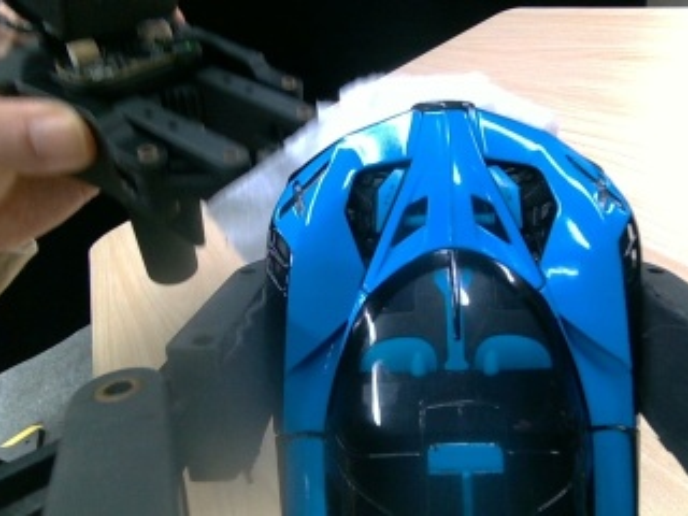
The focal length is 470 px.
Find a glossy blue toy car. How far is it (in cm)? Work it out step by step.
Position in the image: (452, 241)
Edges: (282, 308), (628, 308)
Apparent size = 628 − 282 = 346 px
Physical size ≈ 5.4 cm
Depth = focal length × physical size / apparent size = 470 × 5.4 / 346 = 7.3 cm
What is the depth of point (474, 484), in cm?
6.5
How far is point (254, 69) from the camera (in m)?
0.176
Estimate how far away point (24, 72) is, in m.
0.141
